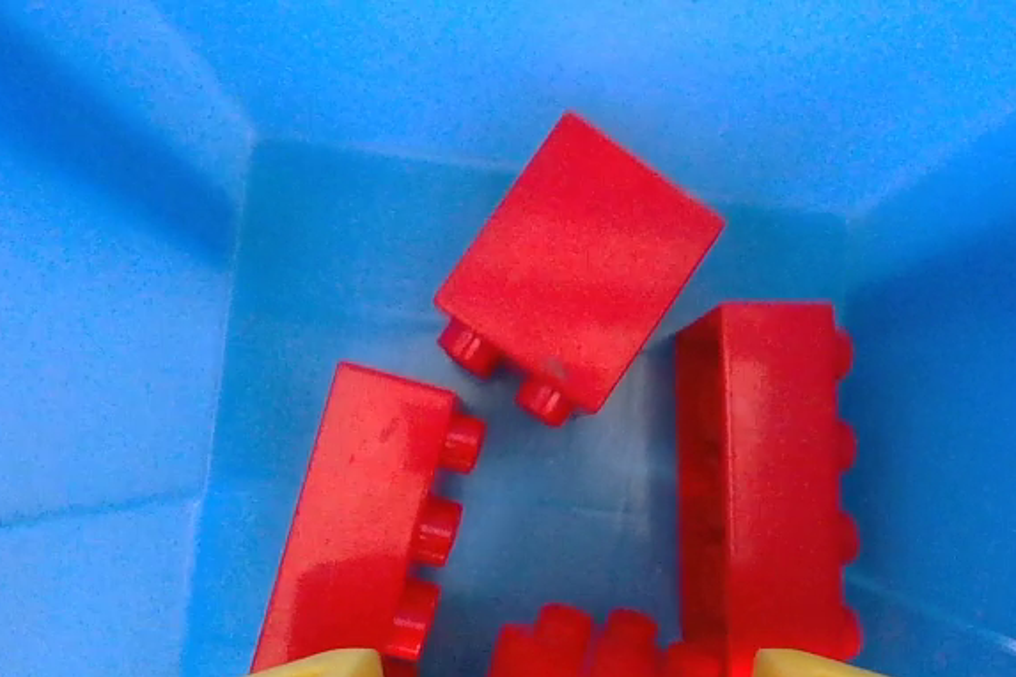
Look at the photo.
need width of the red lego near column 573, row 273
I need it in cm. Roughly is fine. Just the number. -> 3
How far is the red lego near column 573, row 273 from me, looking through this camera in cm? Roughly is fine. Just the number. -> 11
